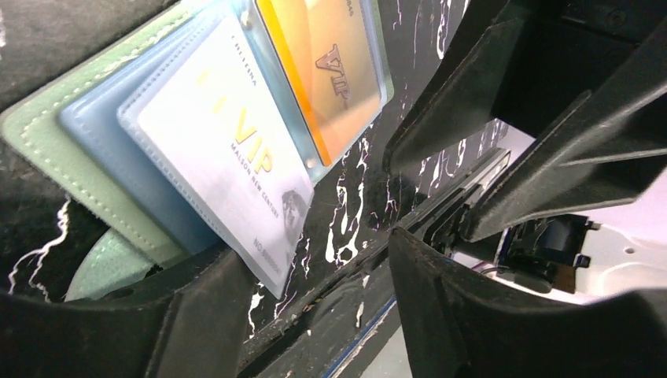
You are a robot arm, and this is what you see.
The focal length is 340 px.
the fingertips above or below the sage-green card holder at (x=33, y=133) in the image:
Below.
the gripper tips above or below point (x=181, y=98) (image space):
Below.
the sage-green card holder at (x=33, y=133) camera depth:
8.4 cm.
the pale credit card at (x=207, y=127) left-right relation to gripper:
Left.
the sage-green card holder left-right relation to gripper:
Left.
